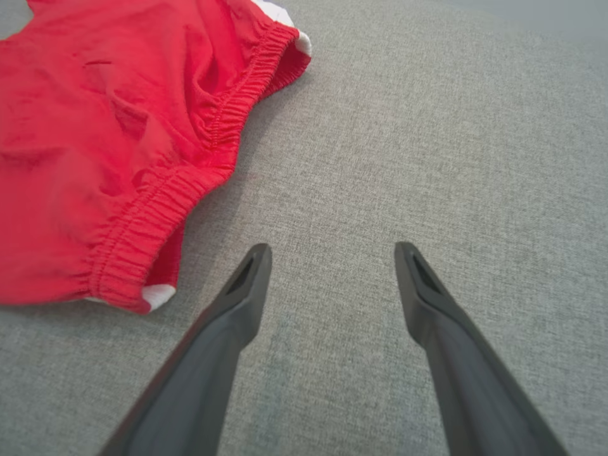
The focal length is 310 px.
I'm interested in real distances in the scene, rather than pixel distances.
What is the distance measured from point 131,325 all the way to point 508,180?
0.689 feet

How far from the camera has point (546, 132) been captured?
0.193 m

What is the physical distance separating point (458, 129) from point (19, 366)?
262mm

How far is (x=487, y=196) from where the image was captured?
16.7 centimetres

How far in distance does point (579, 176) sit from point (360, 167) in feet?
0.434

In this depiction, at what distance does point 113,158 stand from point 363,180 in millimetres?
130

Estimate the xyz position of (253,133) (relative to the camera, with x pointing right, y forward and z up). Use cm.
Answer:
(-3.0, 19.0, 5.7)

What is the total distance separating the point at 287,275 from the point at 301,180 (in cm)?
5.4

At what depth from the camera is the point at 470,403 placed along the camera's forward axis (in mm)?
59

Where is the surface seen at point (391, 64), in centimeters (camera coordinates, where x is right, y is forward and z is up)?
(6.5, 22.6, 12.1)

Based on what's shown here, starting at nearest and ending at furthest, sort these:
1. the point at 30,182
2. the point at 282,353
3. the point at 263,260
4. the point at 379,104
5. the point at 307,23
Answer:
the point at 263,260 < the point at 282,353 < the point at 30,182 < the point at 379,104 < the point at 307,23

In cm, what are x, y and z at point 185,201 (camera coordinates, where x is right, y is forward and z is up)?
(-5.0, 13.6, 1.2)

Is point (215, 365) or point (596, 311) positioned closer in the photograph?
point (215, 365)

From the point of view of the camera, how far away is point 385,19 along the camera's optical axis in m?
0.267

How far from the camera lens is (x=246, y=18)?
0.638 feet

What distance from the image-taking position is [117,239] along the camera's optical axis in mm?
130

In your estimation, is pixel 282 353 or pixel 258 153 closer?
pixel 282 353

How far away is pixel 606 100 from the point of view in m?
0.214

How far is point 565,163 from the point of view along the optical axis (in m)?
0.179

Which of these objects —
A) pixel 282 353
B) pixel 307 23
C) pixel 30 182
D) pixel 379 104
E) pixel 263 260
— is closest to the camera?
pixel 263 260

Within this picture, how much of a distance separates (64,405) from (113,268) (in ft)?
0.214

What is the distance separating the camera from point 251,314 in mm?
87

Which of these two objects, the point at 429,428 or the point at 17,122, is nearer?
the point at 429,428
